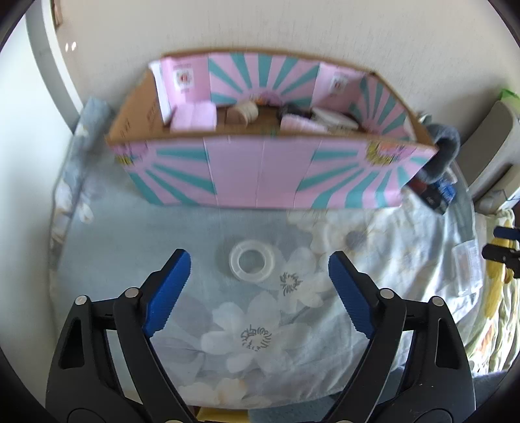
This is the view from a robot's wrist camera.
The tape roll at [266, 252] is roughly 4.5 cm across.
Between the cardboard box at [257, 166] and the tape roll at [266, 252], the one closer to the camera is the cardboard box.
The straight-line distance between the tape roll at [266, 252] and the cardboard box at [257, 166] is 8.7 cm.
